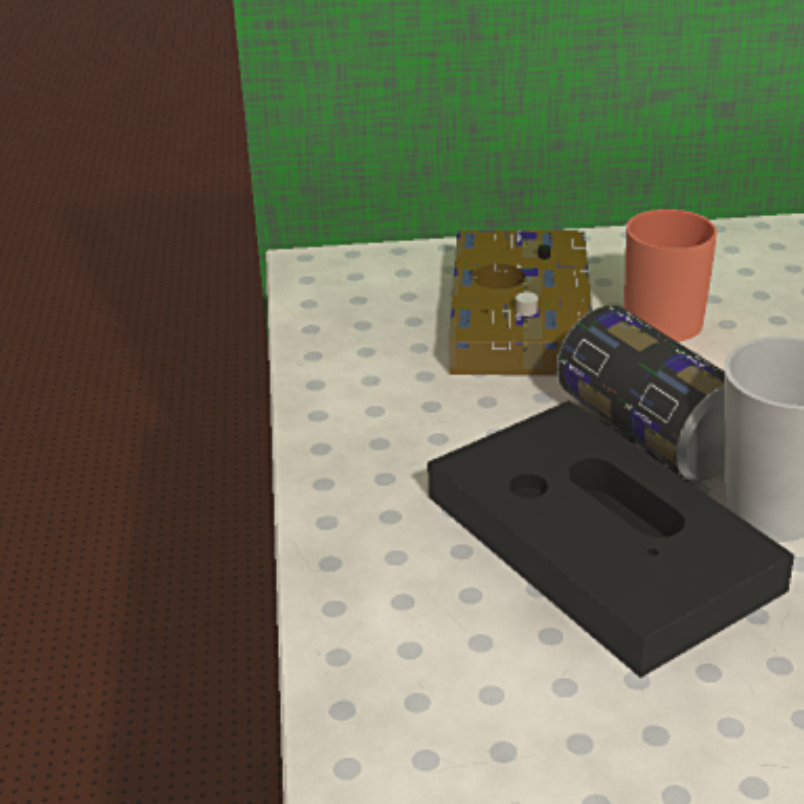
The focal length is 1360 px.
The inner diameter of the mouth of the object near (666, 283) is 6 centimetres.
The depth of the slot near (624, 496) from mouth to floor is 2 centimetres.
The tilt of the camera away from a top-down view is 56 degrees.
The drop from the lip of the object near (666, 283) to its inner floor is 7 centimetres.
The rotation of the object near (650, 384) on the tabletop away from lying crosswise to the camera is 57 degrees.
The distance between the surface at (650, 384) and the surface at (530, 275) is 20 centimetres.
